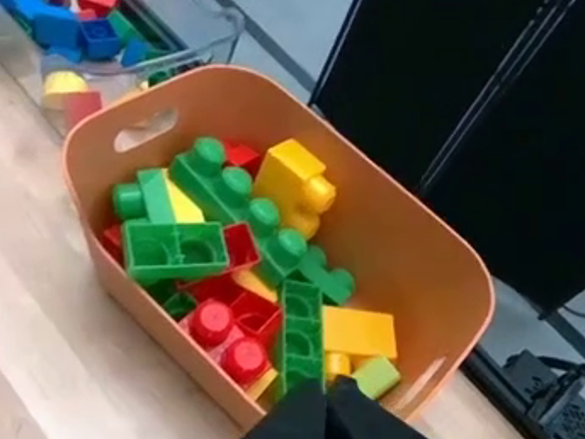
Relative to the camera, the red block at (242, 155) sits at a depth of 18 in.
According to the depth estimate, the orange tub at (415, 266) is 16 in from the camera.
